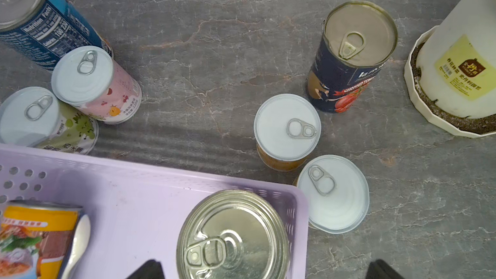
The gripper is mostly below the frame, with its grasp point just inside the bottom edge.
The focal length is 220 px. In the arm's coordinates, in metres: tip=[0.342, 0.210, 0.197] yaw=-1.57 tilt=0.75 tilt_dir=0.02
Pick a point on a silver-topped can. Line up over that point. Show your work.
Silver-topped can: pixel (232, 242)
Going straight down, the gripper lands at: (264, 252)
Error right in the picture ≈ -0.025 m
Error up in the picture ≈ 0.006 m
Picture right, in the arm's axes = (cos(yaw), sin(yaw)) = (cos(-1.57), sin(-1.57)) = (0.001, -1.000)
Picture up, in the arm's axes = (-sin(yaw), cos(yaw)) = (1.000, 0.001)
Move = error right · picture right + error up · picture up = -0.025 · (0.001, -1.000) + 0.006 · (1.000, 0.001) = (0.006, 0.025) m
Target = tip + move = (0.342, 0.210) + (0.006, 0.025) = (0.348, 0.235) m
Distance to move = √(0.006² + 0.025²) = 0.026 m
Already lined up (within 0.02 m)? 0.026 ≥ 0.02, so no
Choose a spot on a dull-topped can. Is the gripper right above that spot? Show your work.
Dull-topped can: pixel (92, 84)
Going straight down, the gripper lands at: (264, 252)
Error right in the picture ≈ -0.210 m
Error up in the picture ≈ 0.165 m
Picture right, in the arm's axes = (cos(yaw), sin(yaw)) = (cos(-1.57), sin(-1.57)) = (0.001, -1.000)
Picture up, in the arm's axes = (-sin(yaw), cos(yaw)) = (1.000, 0.001)
Move = error right · picture right + error up · picture up = -0.210 · (0.001, -1.000) + 0.165 · (1.000, 0.001) = (0.165, 0.210) m
Target = tip + move = (0.342, 0.210) + (0.165, 0.210) = (0.507, 0.420) m
Distance to move = √(0.165² + 0.210²) = 0.267 m
Lined up (within 0.02 m)? 0.267 ≥ 0.02, so no
